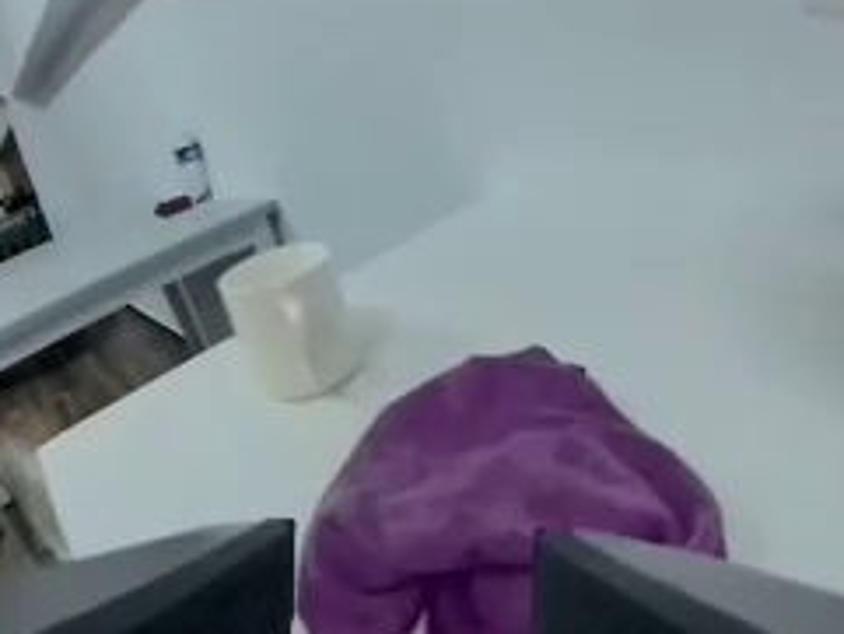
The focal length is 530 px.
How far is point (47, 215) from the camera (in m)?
2.827
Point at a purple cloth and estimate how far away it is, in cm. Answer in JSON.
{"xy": [492, 474], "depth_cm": 21.8}
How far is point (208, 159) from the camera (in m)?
1.264
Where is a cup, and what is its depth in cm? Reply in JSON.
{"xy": [288, 317], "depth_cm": 32.3}
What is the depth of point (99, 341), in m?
2.620
